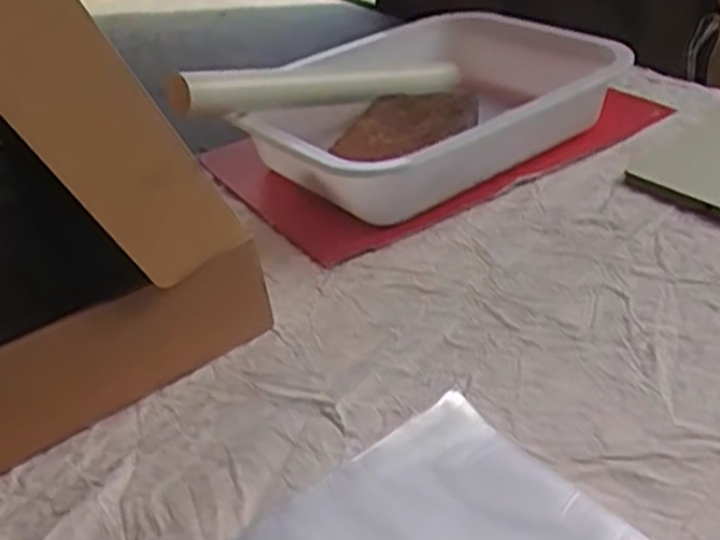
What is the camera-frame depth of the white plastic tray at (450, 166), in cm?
85.9
